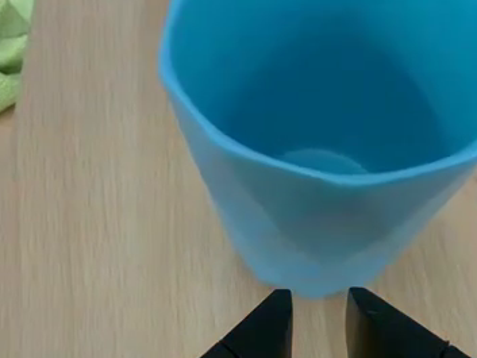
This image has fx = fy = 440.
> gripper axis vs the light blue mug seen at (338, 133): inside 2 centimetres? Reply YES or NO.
NO
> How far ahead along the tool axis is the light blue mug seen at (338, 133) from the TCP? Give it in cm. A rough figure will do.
Around 8 centimetres
